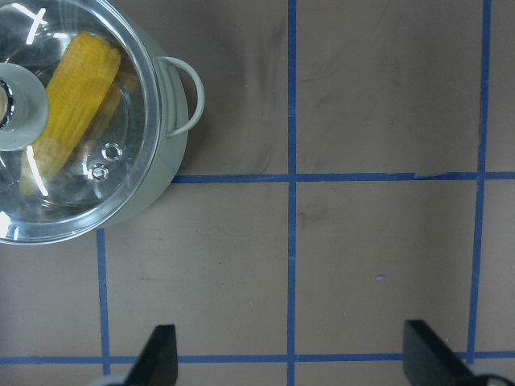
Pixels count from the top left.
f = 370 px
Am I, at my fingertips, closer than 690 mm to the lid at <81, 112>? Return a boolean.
true
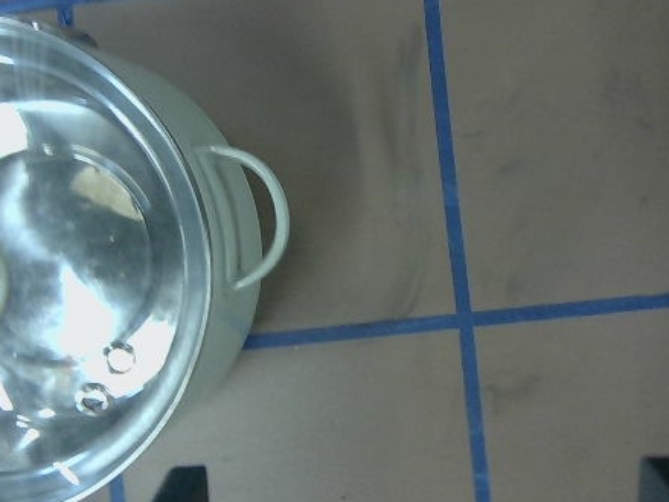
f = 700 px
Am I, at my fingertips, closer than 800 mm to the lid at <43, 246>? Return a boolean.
true
